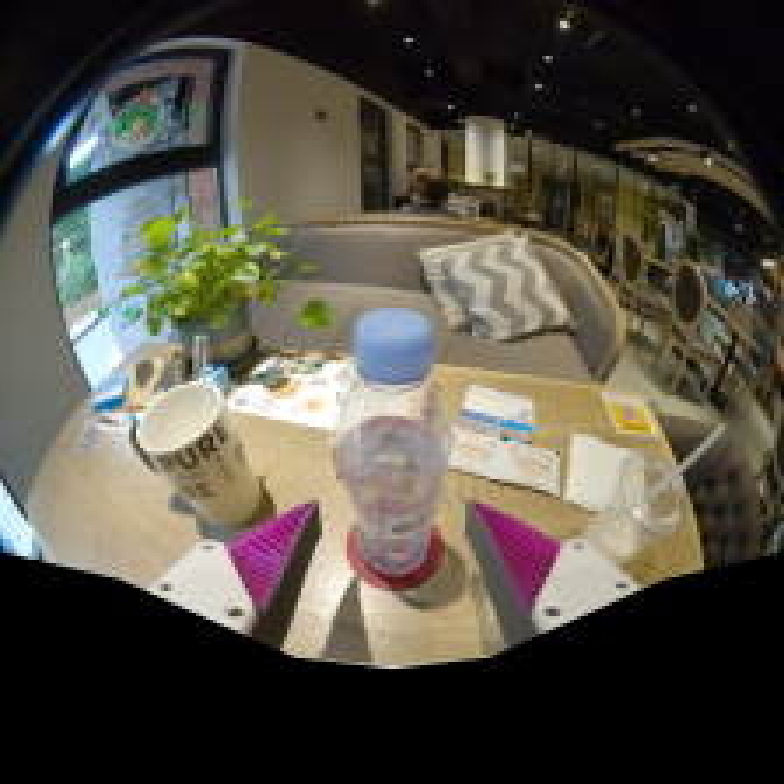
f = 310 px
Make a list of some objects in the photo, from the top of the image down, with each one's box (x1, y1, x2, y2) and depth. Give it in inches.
1. green potted plant: [116, 206, 332, 371], 14.4 in
2. grey sofa: [252, 214, 626, 385], 51.7 in
3. grey chevron pillow: [441, 234, 574, 343], 38.4 in
4. white printed paper: [228, 354, 357, 430], 17.4 in
5. white paper cup: [133, 382, 262, 525], 10.0 in
6. blue and white box: [458, 385, 536, 444], 14.5 in
7. yellow square card: [602, 392, 658, 438], 15.4 in
8. white printed packet: [448, 427, 500, 480], 13.6 in
9. white napkin: [564, 434, 634, 511], 12.0 in
10. white printed packet: [490, 441, 560, 497], 13.0 in
11. red round coaster: [346, 525, 444, 592], 10.0 in

